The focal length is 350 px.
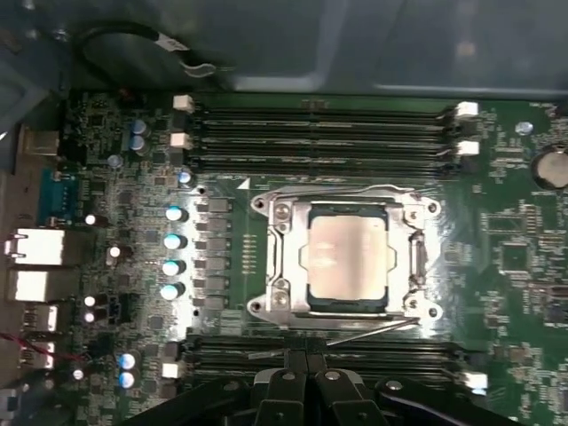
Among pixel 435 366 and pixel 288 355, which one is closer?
pixel 288 355

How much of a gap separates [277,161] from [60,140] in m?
0.112

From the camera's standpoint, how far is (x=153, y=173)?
0.198 meters

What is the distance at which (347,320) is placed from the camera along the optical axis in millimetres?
187

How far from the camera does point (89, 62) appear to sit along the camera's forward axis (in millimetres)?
162

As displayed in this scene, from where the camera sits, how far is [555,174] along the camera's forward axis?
0.190 meters

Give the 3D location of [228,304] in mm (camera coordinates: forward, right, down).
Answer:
(191, -30, 48)

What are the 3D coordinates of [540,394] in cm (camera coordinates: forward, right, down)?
(18.5, 13.7, 9.5)

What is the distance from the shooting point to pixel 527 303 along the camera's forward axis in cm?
19.0

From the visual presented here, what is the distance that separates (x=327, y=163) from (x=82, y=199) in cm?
14.0

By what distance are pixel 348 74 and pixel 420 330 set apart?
0.463 ft

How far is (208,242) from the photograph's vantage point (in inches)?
7.40

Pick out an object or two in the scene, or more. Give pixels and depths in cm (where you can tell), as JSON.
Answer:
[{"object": "thin wire lever", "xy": [373, 331]}, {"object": "cpu", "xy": [346, 257], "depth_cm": 18.5}]

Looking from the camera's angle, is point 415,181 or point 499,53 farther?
point 415,181

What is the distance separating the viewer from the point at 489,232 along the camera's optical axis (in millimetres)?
193

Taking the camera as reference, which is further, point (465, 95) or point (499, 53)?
point (465, 95)

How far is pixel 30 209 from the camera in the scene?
0.586 feet

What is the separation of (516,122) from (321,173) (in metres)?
0.116
